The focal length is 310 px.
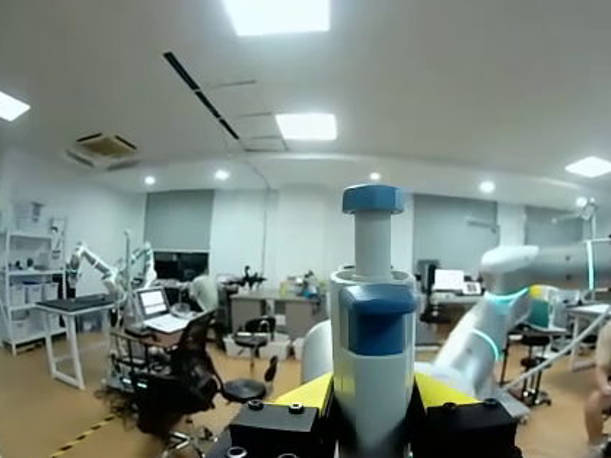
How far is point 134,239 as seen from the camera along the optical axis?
5721mm

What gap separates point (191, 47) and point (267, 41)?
1.761 feet

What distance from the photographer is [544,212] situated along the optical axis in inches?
192.24

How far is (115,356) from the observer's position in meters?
2.581

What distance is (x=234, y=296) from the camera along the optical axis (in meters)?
3.954

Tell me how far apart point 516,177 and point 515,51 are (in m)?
2.842

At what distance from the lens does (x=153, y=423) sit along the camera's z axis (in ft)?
5.533

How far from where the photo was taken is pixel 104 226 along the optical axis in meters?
4.782

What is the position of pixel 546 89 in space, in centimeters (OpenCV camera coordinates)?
(178.5, -118.2, 170.4)

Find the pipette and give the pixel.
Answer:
[374,318]

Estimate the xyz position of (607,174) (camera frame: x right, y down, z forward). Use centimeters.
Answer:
(425.9, -97.8, 283.9)

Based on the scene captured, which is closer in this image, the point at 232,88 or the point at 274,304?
the point at 232,88

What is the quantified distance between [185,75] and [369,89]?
150.8cm

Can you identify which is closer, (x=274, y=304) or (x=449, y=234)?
(x=274, y=304)

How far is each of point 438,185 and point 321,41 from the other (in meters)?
3.608

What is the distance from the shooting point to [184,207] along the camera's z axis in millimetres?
5666

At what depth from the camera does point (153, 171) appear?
14.351ft
